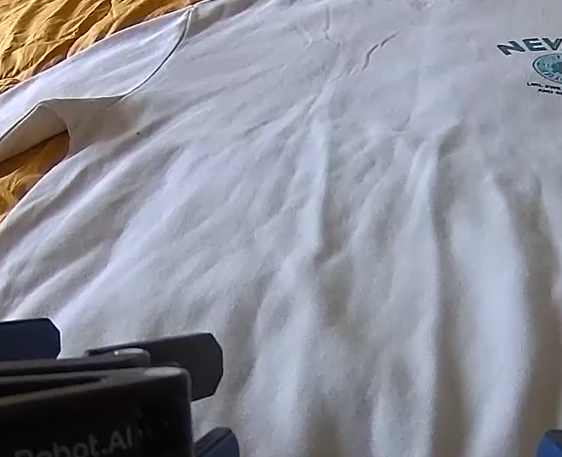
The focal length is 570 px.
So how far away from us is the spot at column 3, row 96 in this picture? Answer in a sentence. It's 54.3 centimetres away.
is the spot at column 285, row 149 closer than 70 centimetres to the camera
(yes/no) Yes
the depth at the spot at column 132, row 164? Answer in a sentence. Its depth is about 37.6 centimetres.
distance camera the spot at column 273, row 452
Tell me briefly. Around 19.1 centimetres.
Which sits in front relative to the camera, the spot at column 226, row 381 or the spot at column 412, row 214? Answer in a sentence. The spot at column 226, row 381 is closer.
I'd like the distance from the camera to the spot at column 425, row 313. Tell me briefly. Looks like 21.8 centimetres.
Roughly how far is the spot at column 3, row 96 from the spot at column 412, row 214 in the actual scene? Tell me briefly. ~47.4 centimetres
